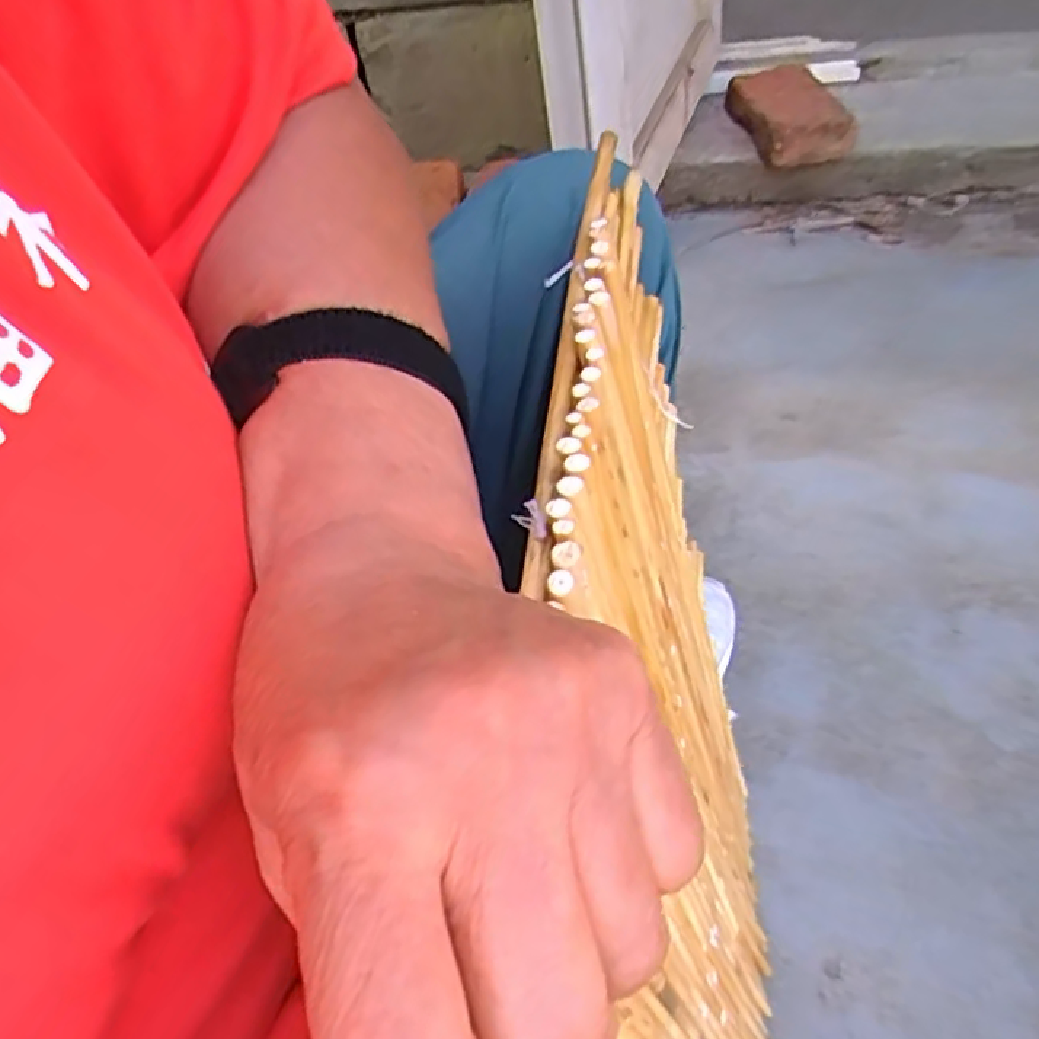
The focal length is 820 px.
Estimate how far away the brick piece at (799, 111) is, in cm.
111.2
